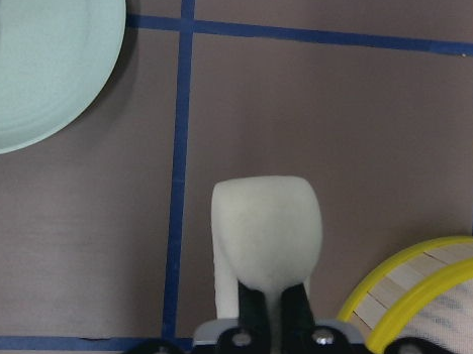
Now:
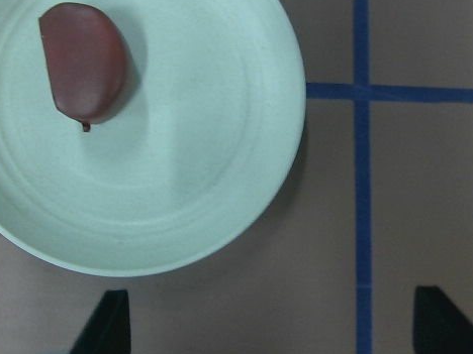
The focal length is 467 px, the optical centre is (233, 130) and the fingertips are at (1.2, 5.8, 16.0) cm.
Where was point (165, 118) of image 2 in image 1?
[15, 37]
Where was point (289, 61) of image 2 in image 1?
out of view
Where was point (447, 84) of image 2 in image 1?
[259, 22]
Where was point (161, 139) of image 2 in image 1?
[10, 54]
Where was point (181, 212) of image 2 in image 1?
[23, 112]
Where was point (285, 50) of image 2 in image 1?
out of view
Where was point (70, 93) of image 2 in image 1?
out of view
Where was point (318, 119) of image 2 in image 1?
[148, 45]
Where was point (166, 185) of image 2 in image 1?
[13, 91]
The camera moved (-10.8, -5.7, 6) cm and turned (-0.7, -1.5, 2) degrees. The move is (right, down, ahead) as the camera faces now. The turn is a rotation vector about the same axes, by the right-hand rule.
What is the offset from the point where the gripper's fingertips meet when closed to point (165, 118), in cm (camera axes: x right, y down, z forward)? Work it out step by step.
In image 1: (15, 37)
Lens distortion: small
With the camera's turn undone = (15, 37) rotated by (0.7, 1.5, -2) degrees = (26, 40)
Parallax in x = 26 − 165 = -139 px
Pixels from centre = 26 − 233 = -207 px
Depth = (focal length × move right − pixels from centre × move ahead) / parallax = (467 × (-10.8) − (-207) × 6) / (-139) = (-5043.6 − (-1242)) / (-139) = -3801.6 / (-139) = 27.3 cm
Right of the camera = (x − centre x) × depth / focal length = (165 − 233) × 27.3 / 467 = -4.0 cm
Down from the camera = (y − centre y) × depth / focal length = (118 − 130) × 27.3 / 467 = -0.7 cm
From the fingertips = (right, down, depth) − fingertips = (-4.0, -0.7, 27.3) − (1.2, 5.8, 16.0) = (-5.2, -6.5, 11.3) cm
Is that point where the fingertips would close? no
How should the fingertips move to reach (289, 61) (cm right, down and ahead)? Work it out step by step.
In image 1: out of view, so can't triangulate
Estimated depth ≈ 26.7 cm
Right of the camera = (x − centre x) × depth / focal length = (289 − 233) × 26.7 / 467 = 3.2 cm
Down from the camera = (y − centre y) × depth / focal length = (61 − 130) × 26.7 / 467 = -3.9 cm
From the fingertips = (right, down, depth) − fingertips = (3.2, -3.9, 26.7) − (1.2, 5.8, 16.0) = (2.0, -9.7, 10.7) cm
Is that point where the fingertips would close? no
